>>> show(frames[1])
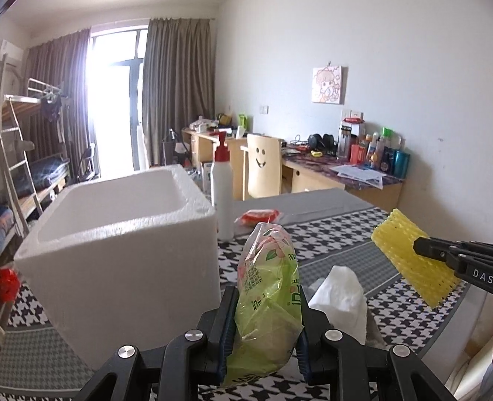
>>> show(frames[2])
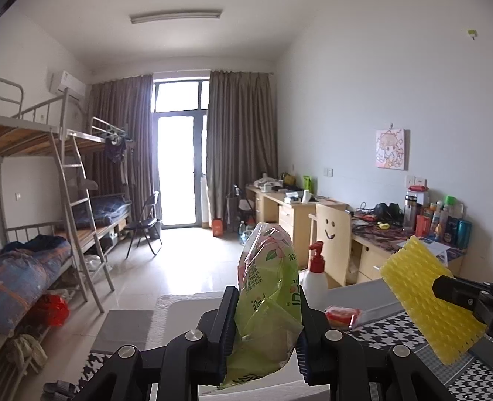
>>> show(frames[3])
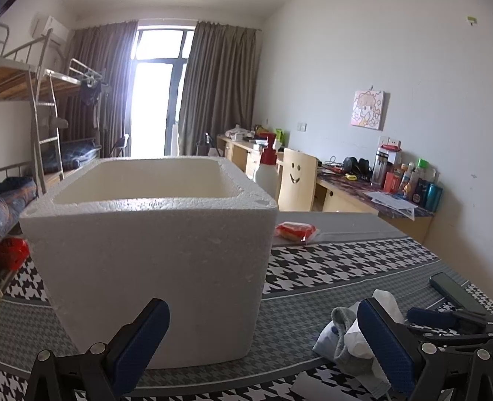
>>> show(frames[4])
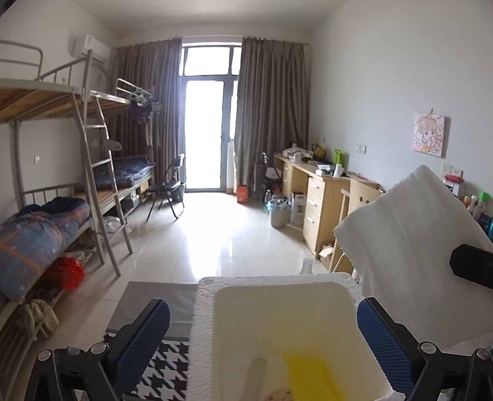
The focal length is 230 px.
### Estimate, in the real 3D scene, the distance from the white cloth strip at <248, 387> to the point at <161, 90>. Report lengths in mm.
3869 mm

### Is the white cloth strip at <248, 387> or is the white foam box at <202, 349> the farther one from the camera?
the white cloth strip

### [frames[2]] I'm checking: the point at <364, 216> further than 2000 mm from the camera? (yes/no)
no

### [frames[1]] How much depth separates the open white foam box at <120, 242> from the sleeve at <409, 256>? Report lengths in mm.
53 mm

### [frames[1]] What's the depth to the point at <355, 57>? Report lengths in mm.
1193 mm

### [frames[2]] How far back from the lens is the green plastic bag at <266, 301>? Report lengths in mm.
79 mm

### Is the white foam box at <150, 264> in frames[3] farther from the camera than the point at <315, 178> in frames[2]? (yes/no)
no

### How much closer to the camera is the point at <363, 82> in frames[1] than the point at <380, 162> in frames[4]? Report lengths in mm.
590 mm

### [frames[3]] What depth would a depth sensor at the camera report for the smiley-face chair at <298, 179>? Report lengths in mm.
1262 mm

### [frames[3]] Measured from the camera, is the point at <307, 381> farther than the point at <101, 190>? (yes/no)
no

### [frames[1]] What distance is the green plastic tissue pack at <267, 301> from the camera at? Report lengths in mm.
80 mm

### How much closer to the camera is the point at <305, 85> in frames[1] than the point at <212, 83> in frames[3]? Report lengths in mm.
1690 mm

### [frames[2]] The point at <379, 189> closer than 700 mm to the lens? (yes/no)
no

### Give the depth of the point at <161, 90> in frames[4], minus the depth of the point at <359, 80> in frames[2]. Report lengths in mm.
1526 mm

